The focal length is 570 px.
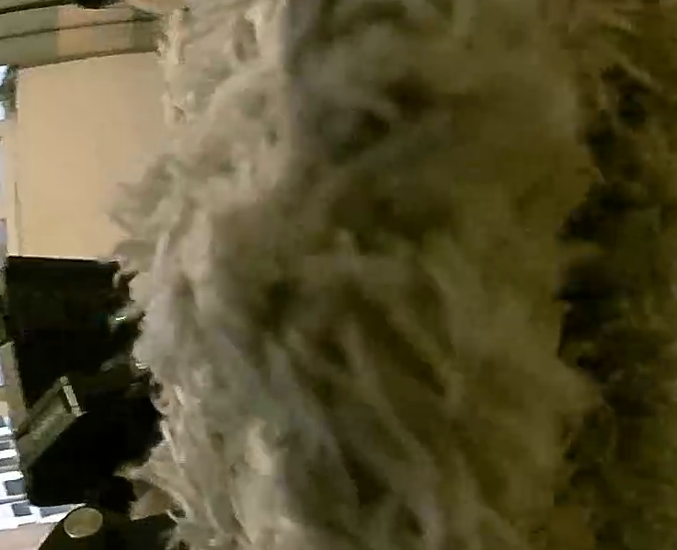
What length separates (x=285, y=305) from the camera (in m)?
0.052

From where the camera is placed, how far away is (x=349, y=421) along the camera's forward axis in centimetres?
5.1

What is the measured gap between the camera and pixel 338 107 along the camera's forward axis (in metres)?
0.049

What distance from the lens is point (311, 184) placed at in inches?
1.99

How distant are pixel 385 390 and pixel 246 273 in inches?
0.66

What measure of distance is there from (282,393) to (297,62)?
0.031 m

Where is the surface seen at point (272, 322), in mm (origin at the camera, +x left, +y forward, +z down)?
(6, 53, 4)

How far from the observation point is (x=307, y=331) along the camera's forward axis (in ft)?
0.169

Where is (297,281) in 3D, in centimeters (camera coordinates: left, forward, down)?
(0.4, 5.2, 0.1)

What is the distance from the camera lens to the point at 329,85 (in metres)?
0.048

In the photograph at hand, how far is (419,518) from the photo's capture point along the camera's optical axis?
0.050 metres

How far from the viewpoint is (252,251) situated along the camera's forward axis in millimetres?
52

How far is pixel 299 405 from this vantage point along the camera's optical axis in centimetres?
5.2

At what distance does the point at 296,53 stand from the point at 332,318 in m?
0.024

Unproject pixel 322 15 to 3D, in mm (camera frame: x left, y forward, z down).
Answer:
(2, 48, -24)
